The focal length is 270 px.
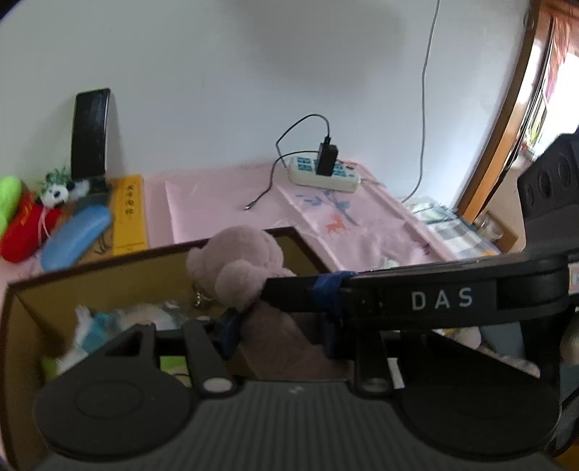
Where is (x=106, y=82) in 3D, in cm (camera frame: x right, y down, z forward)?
(-33.7, -27.7, 32.0)

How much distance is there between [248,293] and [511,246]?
2870 millimetres

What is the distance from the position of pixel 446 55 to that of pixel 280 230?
845 mm

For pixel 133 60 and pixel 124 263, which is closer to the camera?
pixel 124 263

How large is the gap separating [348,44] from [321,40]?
2.97 inches

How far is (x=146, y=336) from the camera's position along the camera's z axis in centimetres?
7.9

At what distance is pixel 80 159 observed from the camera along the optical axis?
12.89 inches

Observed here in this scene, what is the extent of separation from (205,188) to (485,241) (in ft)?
2.84

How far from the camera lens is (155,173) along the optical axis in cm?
49.3

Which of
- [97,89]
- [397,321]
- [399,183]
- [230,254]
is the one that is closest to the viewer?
[397,321]

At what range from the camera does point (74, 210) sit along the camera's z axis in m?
0.34

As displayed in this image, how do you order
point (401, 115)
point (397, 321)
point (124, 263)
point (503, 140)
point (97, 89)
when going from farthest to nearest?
1. point (503, 140)
2. point (401, 115)
3. point (97, 89)
4. point (124, 263)
5. point (397, 321)

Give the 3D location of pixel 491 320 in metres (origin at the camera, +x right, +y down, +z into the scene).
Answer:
(0.057, 0.024, 0.062)

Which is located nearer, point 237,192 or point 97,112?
point 97,112

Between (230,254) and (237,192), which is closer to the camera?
(230,254)

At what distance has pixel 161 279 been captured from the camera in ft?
0.77

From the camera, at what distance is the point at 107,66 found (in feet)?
0.99

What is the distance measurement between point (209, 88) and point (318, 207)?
323 millimetres

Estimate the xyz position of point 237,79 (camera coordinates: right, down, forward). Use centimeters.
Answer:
(-12.0, -31.7, 45.2)

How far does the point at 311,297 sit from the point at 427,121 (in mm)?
914

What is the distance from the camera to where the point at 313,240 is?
445 mm

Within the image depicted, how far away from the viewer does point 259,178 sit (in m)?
0.57

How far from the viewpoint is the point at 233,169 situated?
57.5cm
